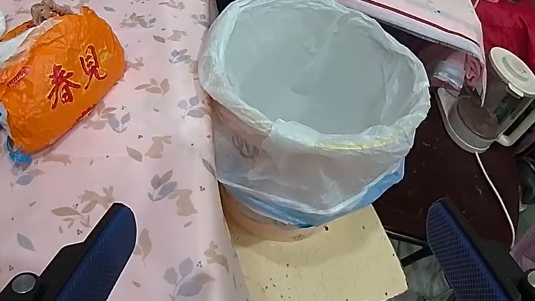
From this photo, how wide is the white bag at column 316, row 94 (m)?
about 0.210 m
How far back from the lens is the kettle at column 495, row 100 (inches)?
about 26.7 in
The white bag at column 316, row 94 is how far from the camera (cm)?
about 54.7 cm
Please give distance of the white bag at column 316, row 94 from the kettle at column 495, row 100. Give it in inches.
about 16.9 in
